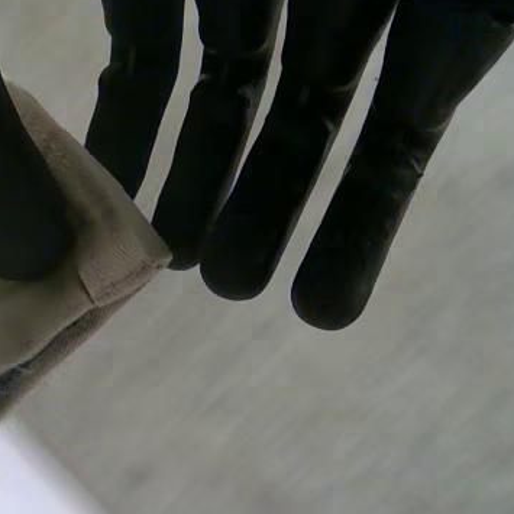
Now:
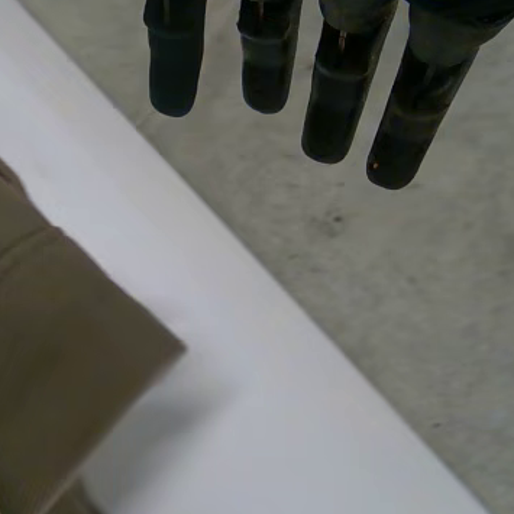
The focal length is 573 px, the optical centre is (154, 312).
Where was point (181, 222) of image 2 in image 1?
[18, 495]
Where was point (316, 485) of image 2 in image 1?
out of view
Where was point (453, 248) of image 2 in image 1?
[227, 493]
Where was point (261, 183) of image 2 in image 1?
[87, 442]
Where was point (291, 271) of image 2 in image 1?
[115, 512]
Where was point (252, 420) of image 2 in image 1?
out of view
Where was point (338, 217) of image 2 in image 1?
[145, 470]
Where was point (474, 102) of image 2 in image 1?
[226, 388]
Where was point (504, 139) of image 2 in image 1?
[249, 415]
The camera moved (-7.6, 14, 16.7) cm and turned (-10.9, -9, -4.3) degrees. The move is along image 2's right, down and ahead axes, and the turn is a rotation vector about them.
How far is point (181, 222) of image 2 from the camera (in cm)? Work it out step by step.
Match in image 1: (18, 495)
Lens distortion: small
Without the rotation = (18, 495) rotated by (10.9, 9, 4.3) degrees = (106, 371)
Disparity in y = 371 - 222 = 149 px
Pixels from centre = 371 - 312 = 59 px
Depth = (focal length * move down - pixels from centre * move ahead) / disparity = (573 * 14 - 59 * 16.7) / 149 = (8022 - 985.3) / 149 = 7036.7 / 149 = 47.2 cm
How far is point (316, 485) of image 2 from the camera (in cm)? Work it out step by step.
Match in image 1: out of view, so can't triangulate
Estimated depth: about 34.4 cm
